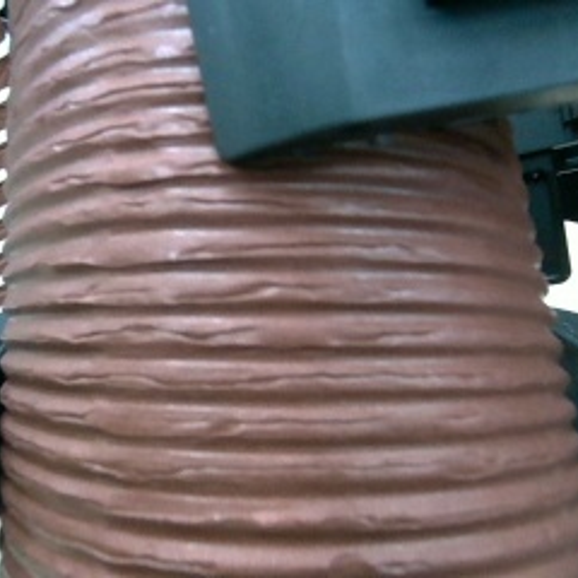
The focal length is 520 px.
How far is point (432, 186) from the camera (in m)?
0.050
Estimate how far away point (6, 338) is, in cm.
6.3
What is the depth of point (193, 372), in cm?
4.7
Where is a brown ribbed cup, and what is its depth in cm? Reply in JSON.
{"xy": [290, 415], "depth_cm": 4.6}
